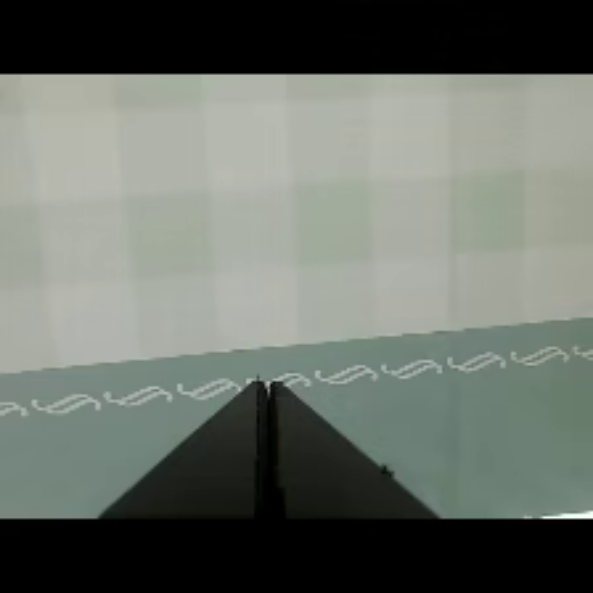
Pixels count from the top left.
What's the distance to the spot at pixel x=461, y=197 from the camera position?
I'd say 31.5 centimeters.
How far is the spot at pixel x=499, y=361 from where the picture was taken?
Somewhere near 33.6 centimeters.
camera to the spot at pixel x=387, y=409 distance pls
That's 33.3 centimeters.
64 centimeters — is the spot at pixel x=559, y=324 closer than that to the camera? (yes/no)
Yes.
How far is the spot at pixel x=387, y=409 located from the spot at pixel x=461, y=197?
Looks like 11.4 centimeters.
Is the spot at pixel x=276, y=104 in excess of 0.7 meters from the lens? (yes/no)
No.
